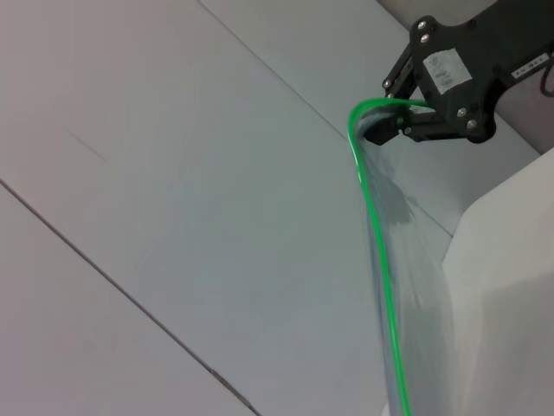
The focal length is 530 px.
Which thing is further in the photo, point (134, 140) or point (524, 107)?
point (524, 107)

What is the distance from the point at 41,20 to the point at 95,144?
0.167m

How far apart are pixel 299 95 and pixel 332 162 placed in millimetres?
112

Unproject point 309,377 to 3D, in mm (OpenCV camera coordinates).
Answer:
(41, 181, 573)

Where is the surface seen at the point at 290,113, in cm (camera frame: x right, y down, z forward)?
(2.7, -13.6, 74.0)

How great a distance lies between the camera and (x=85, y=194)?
1.778 ft

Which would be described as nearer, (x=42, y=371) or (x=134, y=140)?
(x=42, y=371)

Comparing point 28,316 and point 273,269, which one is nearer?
point 28,316

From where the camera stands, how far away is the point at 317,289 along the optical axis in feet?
2.065

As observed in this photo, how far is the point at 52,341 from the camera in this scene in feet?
1.537

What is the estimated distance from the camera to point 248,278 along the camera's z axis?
59.0 cm

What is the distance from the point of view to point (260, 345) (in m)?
0.561

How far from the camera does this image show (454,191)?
2.754ft

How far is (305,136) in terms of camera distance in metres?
0.733

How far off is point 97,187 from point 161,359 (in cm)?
18.8

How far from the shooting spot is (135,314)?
20.19 inches

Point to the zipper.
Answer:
[378, 251]

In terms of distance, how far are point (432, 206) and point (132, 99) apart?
460mm
